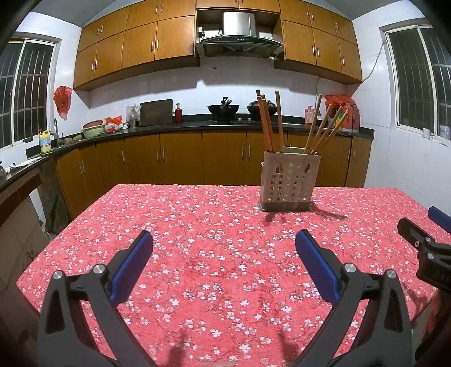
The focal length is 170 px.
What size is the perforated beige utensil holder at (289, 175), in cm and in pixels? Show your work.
Actual size ≈ 15.9 cm
Edge pixels: (287, 211), (292, 147)
Size in pixels = √((292 − 287)² + (211 − 147)²) = 64 px
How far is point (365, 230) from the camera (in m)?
0.30
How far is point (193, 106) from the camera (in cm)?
187.4
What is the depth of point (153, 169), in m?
1.55
